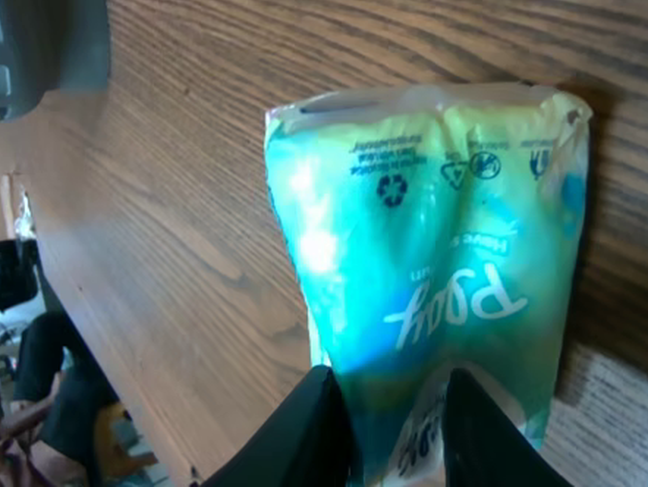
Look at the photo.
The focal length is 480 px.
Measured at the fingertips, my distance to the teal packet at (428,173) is 0.048 meters.
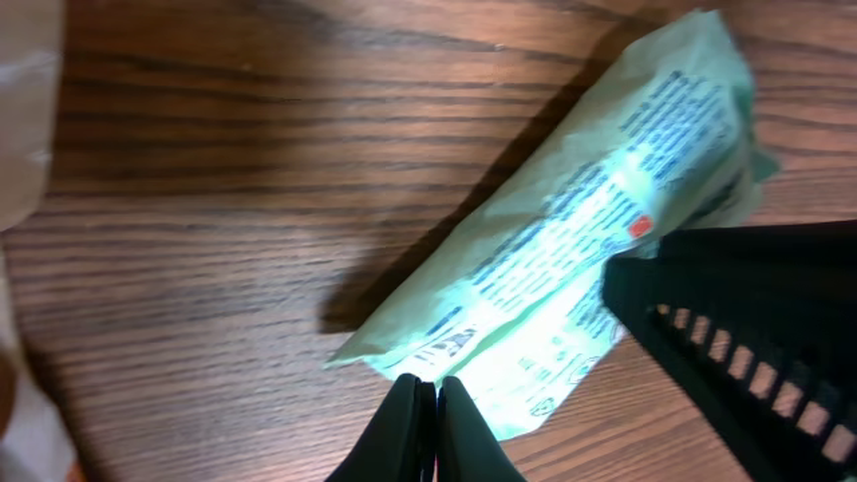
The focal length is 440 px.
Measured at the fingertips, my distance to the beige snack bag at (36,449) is 0.088 meters.
